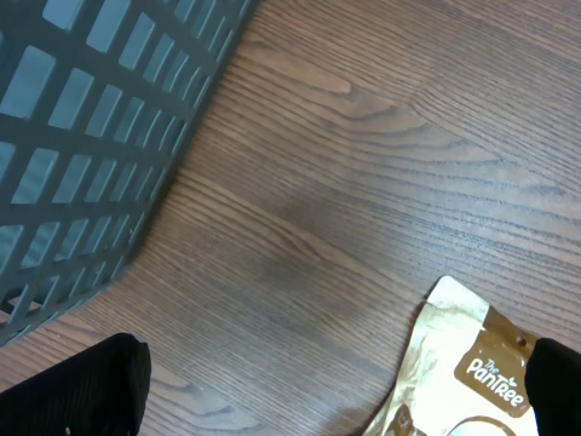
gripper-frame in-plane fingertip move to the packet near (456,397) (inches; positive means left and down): [-3.7, 7.0]
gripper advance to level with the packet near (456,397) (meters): 0.135
